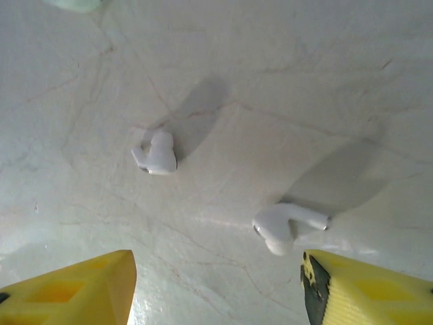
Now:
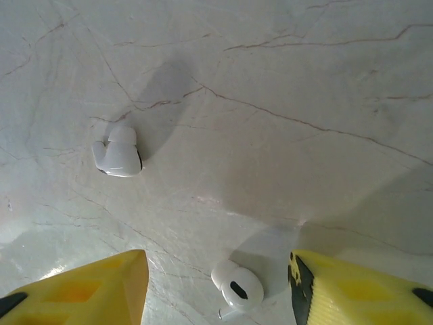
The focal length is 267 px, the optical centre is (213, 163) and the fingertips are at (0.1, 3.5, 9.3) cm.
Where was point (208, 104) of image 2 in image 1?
[238, 115]
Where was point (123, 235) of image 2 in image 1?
[152, 230]
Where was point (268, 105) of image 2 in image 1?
[287, 116]
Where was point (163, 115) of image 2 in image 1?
[198, 123]
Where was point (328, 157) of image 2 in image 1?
[335, 155]
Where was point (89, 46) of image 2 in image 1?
[135, 67]
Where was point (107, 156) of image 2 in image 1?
[149, 155]
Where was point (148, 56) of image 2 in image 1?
[188, 76]
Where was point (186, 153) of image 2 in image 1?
[217, 154]
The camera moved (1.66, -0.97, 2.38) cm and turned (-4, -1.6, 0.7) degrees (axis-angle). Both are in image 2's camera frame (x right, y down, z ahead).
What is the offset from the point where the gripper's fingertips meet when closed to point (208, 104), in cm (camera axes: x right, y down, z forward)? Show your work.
Same point in image 1: (238, 115)
Lens distortion: small
With the camera's turn undone = (238, 115) rotated by (4, 1.6, -0.7) degrees = (245, 95)
Parallax in x = 245 - 208 = 37 px
Pixels from centre = 245 - 213 = 32 px
Depth = (focal length * move right - pixels from centre * move ahead) / parallax = (267 * 1.66 - 32 * 2.38) / 37 = (443.22 - 76.16) / 37 = 367.06 / 37 = 9.9 cm
Right of the camera = (x - centre x) * depth / focal length = (208 - 213) * 9.9 / 267 = -0.2 cm
Down from the camera = (y - centre y) * depth / focal length = (104 - 163) * 9.9 / 267 = -2.2 cm
From the fingertips = (right, down, depth) - fingertips = (-0.2, -2.2, 9.9) - (0.1, 3.5, 9.3) = (-0.3, -5.7, 0.6) cm
Between the fingers? no
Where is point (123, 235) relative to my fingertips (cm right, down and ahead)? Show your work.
Same point in image 1: (152, 230)
Lens distortion: small
With the camera's turn undone = (152, 230) rotated by (4, 1.6, -0.7) degrees = (161, 211)
Parallax in x = 161 - 123 = 38 px
Pixels from centre = 161 - 213 = -52 px
Depth = (focal length * move right - pixels from centre * move ahead) / parallax = (267 * 1.66 - (-52) * 2.38) / 38 = (443.22 - (-123.76)) / 38 = 566.98 / 38 = 14.9 cm
Right of the camera = (x - centre x) * depth / focal length = (123 - 213) * 14.9 / 267 = -5.0 cm
Down from the camera = (y - centre y) * depth / focal length = (235 - 163) * 14.9 / 267 = 4.0 cm
From the fingertips = (right, down, depth) - fingertips = (-5.0, 4.0, 14.9) - (0.1, 3.5, 9.3) = (-5.1, 0.5, 5.6) cm
Between the fingers? no
